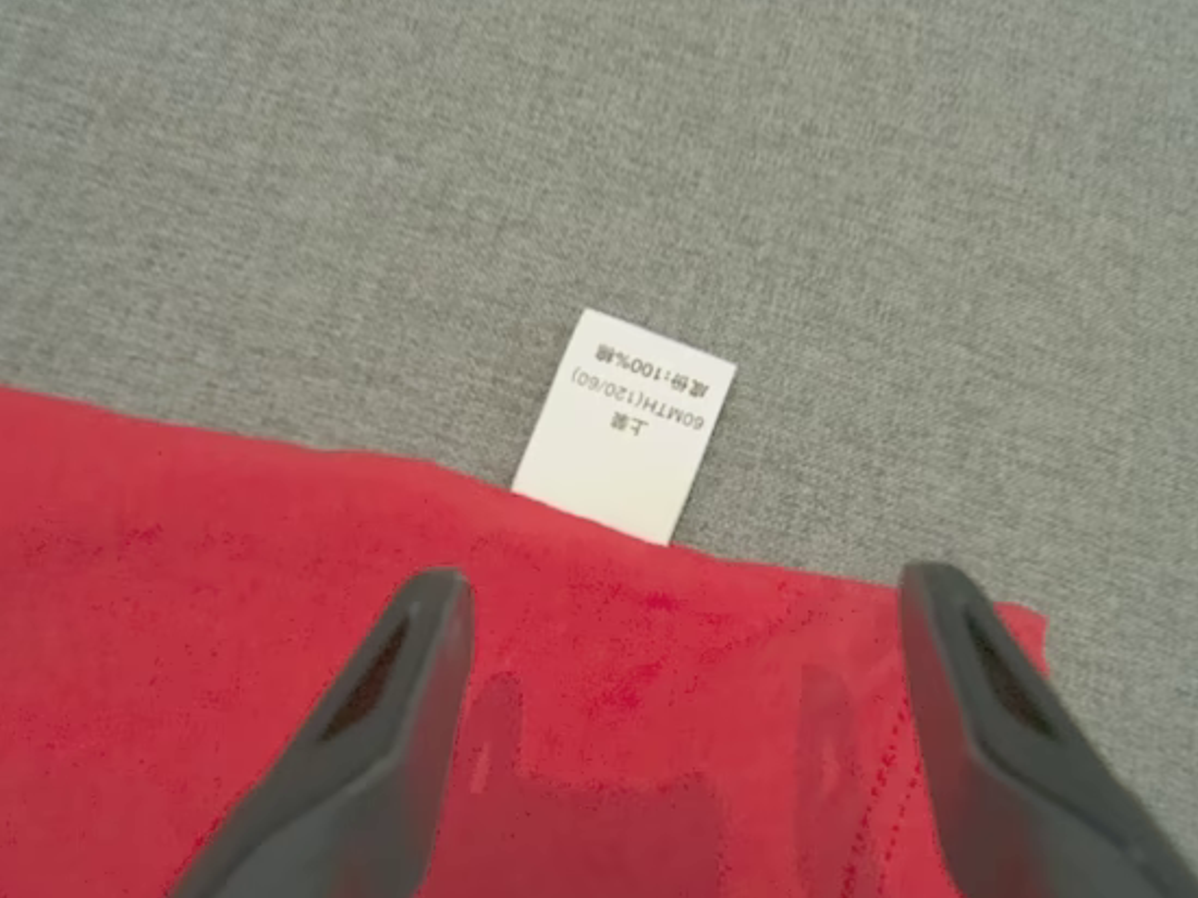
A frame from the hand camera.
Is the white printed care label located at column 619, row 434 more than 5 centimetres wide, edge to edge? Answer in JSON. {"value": false}
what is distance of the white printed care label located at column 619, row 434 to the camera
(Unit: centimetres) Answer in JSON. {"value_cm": 16.4}
